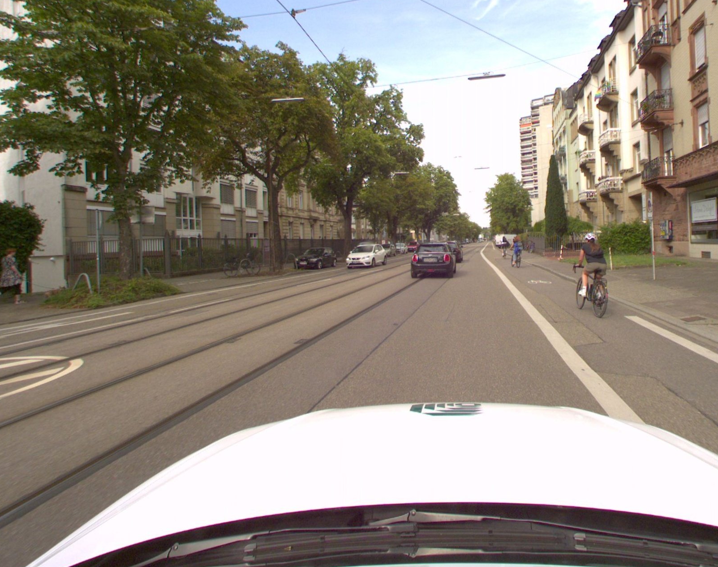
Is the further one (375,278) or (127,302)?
(375,278)

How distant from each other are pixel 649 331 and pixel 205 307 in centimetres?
994

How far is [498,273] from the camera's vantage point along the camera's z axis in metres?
18.2

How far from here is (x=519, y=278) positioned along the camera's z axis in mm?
15693

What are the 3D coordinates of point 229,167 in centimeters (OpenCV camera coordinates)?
(-761, -709, 2798)

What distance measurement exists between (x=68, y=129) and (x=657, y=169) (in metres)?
26.9

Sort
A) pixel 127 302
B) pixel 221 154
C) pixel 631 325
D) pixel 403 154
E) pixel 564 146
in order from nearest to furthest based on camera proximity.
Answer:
pixel 631 325 → pixel 127 302 → pixel 221 154 → pixel 403 154 → pixel 564 146

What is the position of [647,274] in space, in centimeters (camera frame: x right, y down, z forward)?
(993, -25, 1345)

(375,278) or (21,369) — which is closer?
(21,369)

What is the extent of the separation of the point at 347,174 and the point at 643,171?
20790 mm

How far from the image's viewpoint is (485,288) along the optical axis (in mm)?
12945

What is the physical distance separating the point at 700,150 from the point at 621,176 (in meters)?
10.8

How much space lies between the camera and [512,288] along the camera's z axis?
1274 centimetres

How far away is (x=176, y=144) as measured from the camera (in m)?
19.9

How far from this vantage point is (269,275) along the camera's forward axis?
79.6ft

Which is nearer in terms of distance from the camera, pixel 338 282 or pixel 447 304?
pixel 447 304

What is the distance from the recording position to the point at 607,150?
96.9ft

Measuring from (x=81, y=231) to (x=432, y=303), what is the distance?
23439 mm

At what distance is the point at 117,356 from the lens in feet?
22.3

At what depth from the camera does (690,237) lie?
1866cm

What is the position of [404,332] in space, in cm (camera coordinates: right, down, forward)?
(81, 80, 736)

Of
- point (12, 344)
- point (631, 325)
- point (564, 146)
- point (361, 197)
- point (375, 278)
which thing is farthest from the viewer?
point (564, 146)

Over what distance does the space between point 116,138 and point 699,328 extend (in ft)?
56.6
